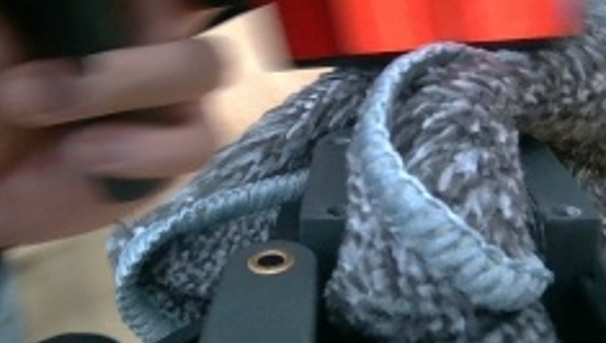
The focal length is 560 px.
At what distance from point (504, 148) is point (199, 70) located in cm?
11.2

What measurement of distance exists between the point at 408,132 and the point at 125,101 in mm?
108

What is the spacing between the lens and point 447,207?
0.215ft

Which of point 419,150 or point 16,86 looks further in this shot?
point 16,86

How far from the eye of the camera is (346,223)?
0.242ft

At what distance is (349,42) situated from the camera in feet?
0.31

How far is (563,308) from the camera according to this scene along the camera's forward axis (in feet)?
0.24

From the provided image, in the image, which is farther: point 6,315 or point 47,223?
point 6,315

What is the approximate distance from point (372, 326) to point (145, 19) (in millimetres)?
132

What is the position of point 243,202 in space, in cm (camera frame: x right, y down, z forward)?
(-0.9, 0.5, 9.4)

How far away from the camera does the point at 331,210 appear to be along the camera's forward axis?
7.7 cm

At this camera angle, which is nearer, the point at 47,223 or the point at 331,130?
the point at 331,130

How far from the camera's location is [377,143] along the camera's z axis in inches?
2.89

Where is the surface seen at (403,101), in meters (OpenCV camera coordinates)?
(0.014, -0.010, 0.076)

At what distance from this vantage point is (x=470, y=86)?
74mm

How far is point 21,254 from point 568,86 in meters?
0.30

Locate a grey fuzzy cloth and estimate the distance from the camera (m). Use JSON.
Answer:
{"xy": [442, 256], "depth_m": 0.064}

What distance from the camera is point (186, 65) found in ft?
0.54
